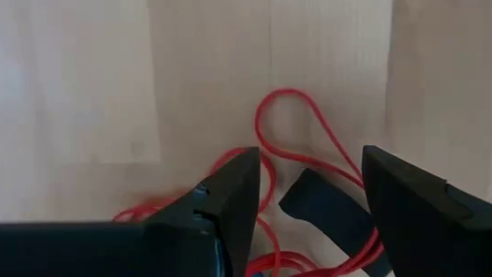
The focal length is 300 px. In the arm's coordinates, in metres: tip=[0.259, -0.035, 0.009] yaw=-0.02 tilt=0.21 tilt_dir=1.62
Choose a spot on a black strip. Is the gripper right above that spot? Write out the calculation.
Black strip: at (325, 209)
Where the gripper would land: (303, 148)
Error right in the picture ≈ 0.010 m
Error up in the picture ≈ -0.026 m
Picture right, in the arm's axes = (cos(yaw), sin(yaw)) = (cos(-0.02), sin(-0.02)) = (1.000, -0.020)
Picture up, in the arm's axes = (-sin(yaw), cos(yaw)) = (0.020, 1.000)
Move = error right * picture right + error up * picture up = 0.010 * (1.000, -0.020) + (-0.026) * (0.020, 1.000) = (0.009, -0.026) m
New position = tip + move = (0.259, -0.035) + (0.009, -0.026) = (0.268, -0.061) m
Length of the move = sqrt(0.009^2 + (-0.026)^2) = 0.028 m
Lined up (within 0.02 m)? 0.028 >= 0.02, so no
